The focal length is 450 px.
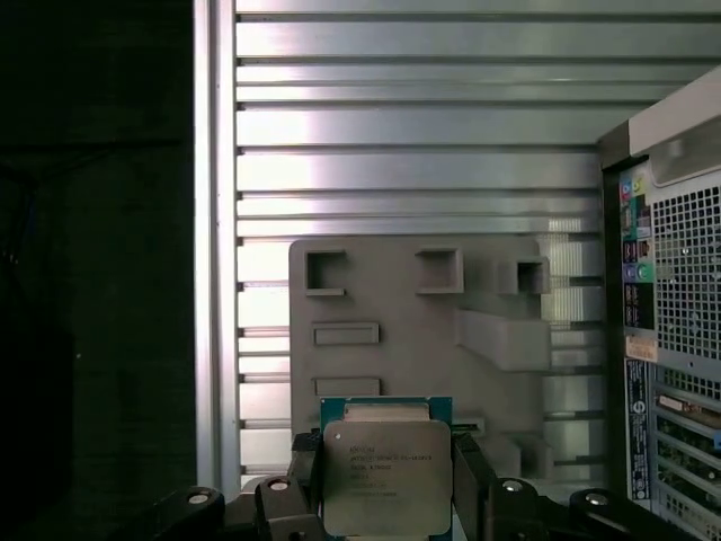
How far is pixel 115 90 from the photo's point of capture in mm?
1223

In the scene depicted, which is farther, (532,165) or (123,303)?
(123,303)

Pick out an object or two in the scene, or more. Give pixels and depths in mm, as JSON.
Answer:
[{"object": "small flat square cpu", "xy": [385, 467], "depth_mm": 148}]

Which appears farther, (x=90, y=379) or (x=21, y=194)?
(x=90, y=379)

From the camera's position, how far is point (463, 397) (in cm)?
38.7

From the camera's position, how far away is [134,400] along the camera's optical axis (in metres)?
1.21

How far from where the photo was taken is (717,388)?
0.29m

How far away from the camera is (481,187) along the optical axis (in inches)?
15.67

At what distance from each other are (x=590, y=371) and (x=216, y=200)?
1.199 feet

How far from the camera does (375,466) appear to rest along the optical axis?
5.81 inches

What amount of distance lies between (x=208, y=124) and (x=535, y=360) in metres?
0.33

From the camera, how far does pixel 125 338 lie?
47.67 inches

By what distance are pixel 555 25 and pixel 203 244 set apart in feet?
1.22

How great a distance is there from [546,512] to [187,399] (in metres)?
1.24

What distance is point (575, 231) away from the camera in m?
0.40

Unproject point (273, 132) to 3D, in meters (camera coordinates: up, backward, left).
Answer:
(0.126, -0.395, 0.075)

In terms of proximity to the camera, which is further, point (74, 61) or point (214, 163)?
point (74, 61)

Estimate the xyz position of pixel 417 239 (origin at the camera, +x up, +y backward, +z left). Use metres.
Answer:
(0.031, -0.396, -0.052)
